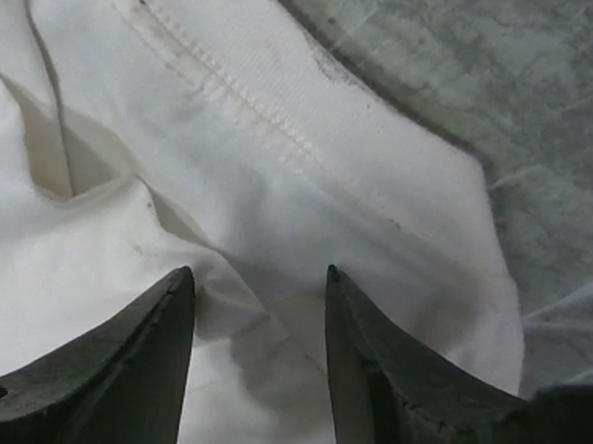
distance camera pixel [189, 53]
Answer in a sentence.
Relative to the camera, pixel [189, 53] sits at a depth of 0.134 m.
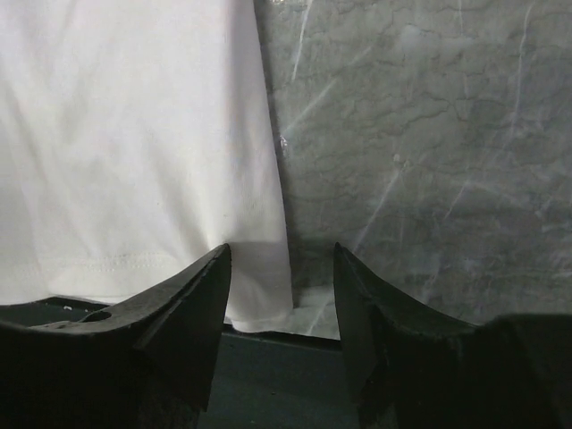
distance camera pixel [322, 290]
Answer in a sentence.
Relative to the camera, pixel [322, 290] sits at a depth of 0.160 m.
